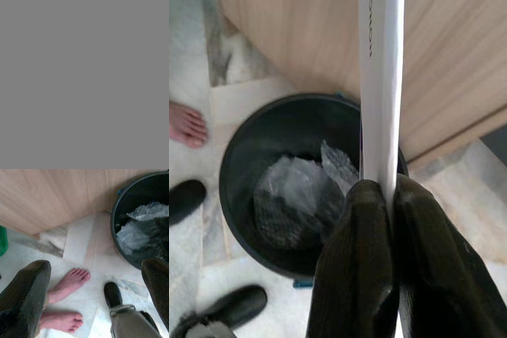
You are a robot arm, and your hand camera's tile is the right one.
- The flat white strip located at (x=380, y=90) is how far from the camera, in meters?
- About 0.083 m from the camera.
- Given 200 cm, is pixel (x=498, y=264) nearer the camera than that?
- Yes.
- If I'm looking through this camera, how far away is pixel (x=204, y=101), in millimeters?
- The depth is 685 mm.
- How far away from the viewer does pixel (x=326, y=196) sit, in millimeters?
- Roughly 626 mm.
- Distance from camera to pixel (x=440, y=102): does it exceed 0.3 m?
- Yes.
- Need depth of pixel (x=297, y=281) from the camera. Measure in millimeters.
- Estimated at 428 mm.
